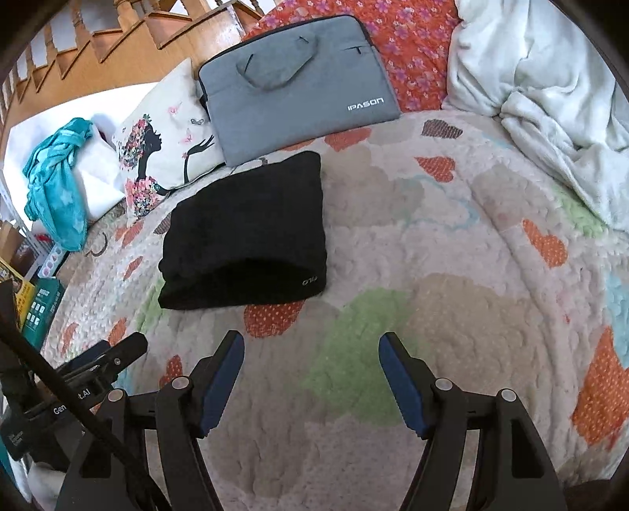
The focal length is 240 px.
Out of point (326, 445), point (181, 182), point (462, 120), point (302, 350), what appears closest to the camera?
point (326, 445)

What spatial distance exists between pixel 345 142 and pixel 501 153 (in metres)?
0.257

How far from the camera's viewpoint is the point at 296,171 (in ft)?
0.836

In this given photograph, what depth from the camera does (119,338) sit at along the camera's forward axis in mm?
258

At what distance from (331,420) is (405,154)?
1.080 ft

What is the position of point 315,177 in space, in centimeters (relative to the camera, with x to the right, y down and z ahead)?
(0.4, -10.1, 24.8)

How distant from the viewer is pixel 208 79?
0.378m

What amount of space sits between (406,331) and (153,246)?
472mm

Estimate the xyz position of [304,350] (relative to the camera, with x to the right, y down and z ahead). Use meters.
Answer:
(-0.005, 0.056, 0.164)

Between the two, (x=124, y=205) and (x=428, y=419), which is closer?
(x=428, y=419)

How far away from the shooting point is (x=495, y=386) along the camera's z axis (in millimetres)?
102

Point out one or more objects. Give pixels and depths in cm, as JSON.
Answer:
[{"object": "pants", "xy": [244, 232], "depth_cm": 20.4}]

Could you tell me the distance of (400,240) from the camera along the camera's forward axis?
0.202 metres

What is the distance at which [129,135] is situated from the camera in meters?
0.456

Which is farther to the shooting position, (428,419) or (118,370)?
(118,370)

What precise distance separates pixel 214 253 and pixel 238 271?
0.034 metres

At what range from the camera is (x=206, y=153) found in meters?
0.472

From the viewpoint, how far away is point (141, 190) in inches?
19.44
